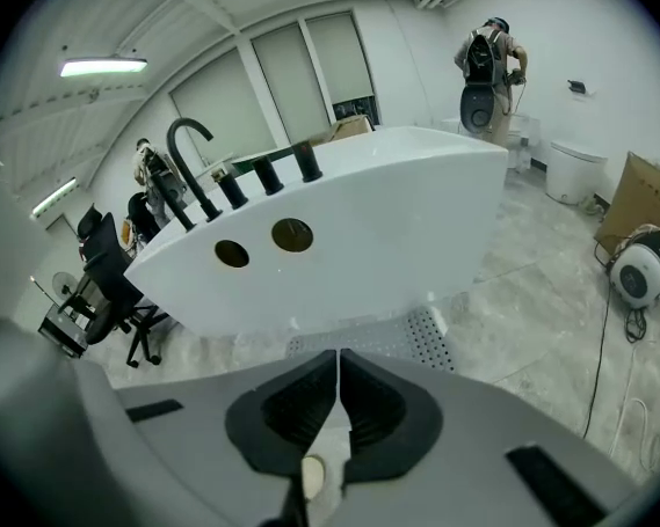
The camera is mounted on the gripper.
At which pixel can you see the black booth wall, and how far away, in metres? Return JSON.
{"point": null, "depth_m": null}

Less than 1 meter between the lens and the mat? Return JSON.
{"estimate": true}

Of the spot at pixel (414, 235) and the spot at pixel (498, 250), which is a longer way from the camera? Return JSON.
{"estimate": "spot at pixel (498, 250)"}

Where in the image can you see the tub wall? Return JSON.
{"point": [346, 226]}

